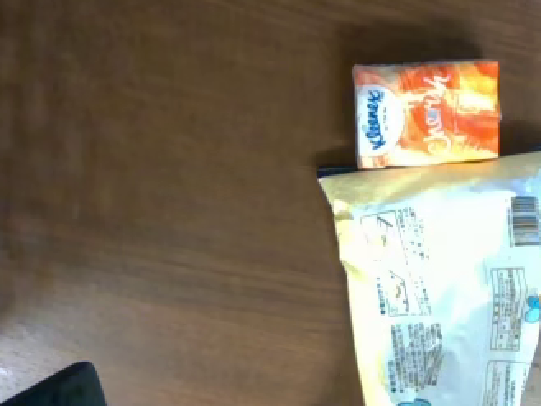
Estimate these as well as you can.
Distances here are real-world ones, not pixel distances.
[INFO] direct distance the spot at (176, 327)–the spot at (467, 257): 7.1 inches
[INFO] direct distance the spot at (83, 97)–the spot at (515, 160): 9.5 inches
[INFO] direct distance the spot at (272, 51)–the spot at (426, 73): 3.5 inches
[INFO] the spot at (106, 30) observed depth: 12.4 inches
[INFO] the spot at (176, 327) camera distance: 13.3 inches
